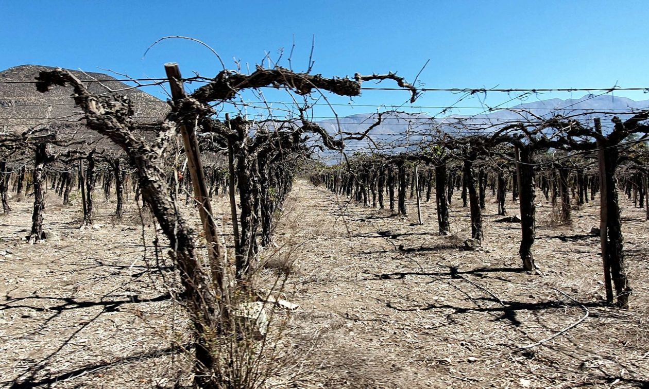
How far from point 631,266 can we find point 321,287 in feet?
21.2

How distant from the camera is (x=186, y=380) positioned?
352 cm

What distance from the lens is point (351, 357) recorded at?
4.13m

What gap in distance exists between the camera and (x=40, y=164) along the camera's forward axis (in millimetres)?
10648

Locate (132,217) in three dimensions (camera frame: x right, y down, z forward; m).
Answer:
(-7.37, 0.90, 15.11)

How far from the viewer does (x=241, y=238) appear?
6.76 metres

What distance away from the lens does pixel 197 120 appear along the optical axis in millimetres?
3230

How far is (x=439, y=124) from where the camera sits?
6.25m

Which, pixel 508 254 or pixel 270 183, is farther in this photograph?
pixel 270 183

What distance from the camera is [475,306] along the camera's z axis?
594cm

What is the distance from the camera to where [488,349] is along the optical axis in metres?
4.54

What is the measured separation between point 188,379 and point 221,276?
1292 millimetres

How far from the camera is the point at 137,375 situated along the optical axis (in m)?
3.69

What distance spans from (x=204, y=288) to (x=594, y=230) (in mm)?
13074

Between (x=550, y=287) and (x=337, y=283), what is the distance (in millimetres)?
3719

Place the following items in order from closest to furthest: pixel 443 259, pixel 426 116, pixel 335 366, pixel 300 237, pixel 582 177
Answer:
pixel 335 366 < pixel 426 116 < pixel 443 259 < pixel 300 237 < pixel 582 177

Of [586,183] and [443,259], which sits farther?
[586,183]

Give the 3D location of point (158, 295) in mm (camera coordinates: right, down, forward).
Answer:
(-2640, 1600, 6270)

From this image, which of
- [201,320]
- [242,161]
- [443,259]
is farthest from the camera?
[443,259]

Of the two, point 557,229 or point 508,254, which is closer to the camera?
point 508,254

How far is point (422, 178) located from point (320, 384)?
3328cm

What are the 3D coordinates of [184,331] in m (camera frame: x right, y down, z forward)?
(-1.49, 1.46, 4.21)

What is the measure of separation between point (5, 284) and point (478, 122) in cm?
853
